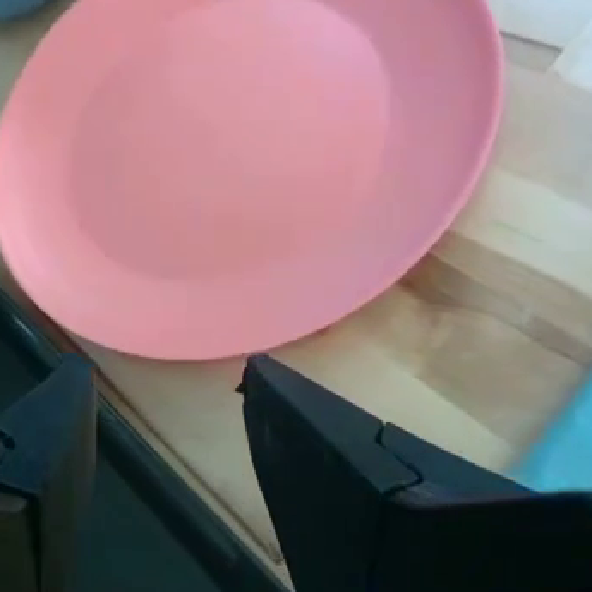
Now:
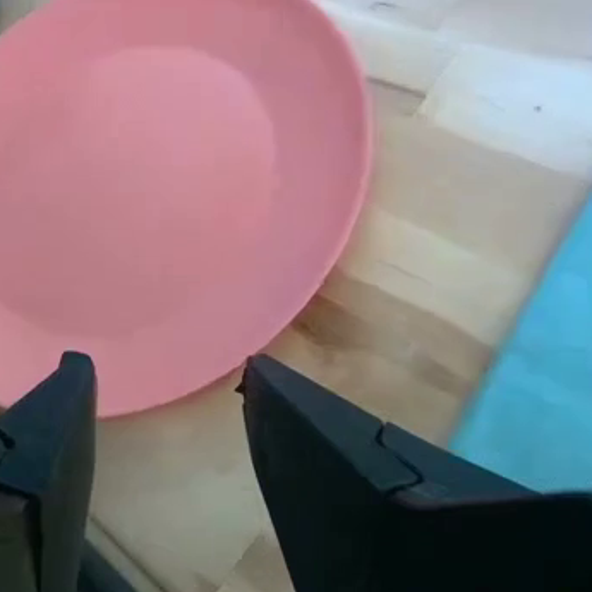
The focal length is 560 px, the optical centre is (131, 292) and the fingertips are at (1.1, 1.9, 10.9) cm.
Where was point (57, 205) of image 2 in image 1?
[153, 153]
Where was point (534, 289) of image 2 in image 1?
out of view
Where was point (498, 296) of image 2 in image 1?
out of view
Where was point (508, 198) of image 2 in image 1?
out of view
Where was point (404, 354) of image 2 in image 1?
[519, 317]
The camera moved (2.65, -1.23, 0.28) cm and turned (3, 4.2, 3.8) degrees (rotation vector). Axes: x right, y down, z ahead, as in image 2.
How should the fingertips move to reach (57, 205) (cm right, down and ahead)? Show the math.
Match in image 1: (153, 153)
Lens distortion: small
Without the rotation = (153, 153) rotated by (-3, -4.2, -3.8) degrees = (104, 184)
Disparity in x = 104 - 57 = 47 px
Pixels from centre = 104 - 131 = -27 px
Depth = (focal length · move right - pixels from centre · move ahead) / disparity = (560 · 2.65 - (-27) · 0.28) / 47 = (1484 - (-7.56)) / 47 = 1491.56 / 47 = 31.7 cm
Right of the camera = (x - centre x) · depth / focal length = (57 - 131) · 31.7 / 560 = -4.2 cm
Down from the camera = (y - centre y) · depth / focal length = (205 - 292) · 31.7 / 560 = -4.9 cm
Offset = (right, down, depth) - fingertips = (-4.2, -4.9, 31.7) - (1.1, 1.9, 10.9) = (-5.3, -6.8, 20.8) cm
Is that point where the fingertips would close? no
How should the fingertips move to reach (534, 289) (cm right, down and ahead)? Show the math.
Match in image 1: out of view, so can't triangulate
Depth by eye ≈ 20.4 cm
Right of the camera ≈ 14.9 cm
Down from the camera ≈ -0.1 cm
Offset = (right, down, depth) - fingertips = (14.9, -0.1, 20.4) - (1.1, 1.9, 10.9) = (13.8, -2.0, 9.5) cm
Is that point where the fingertips would close? no
